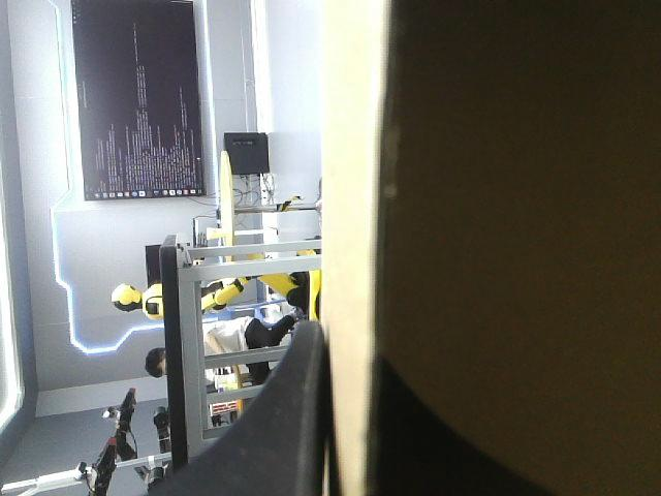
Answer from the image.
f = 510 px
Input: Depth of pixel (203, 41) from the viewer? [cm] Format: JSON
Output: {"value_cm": 456}
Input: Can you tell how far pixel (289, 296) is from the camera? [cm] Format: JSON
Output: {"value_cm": 326}
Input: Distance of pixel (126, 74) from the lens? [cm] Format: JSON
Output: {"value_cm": 447}
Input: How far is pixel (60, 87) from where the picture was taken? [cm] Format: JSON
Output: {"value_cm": 442}
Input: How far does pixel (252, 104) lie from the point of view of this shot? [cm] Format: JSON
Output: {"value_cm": 470}
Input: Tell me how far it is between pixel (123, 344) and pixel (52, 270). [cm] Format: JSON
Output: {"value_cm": 92}
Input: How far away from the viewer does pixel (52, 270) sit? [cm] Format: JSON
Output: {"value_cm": 456}
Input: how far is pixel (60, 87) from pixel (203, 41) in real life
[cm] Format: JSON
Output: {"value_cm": 128}
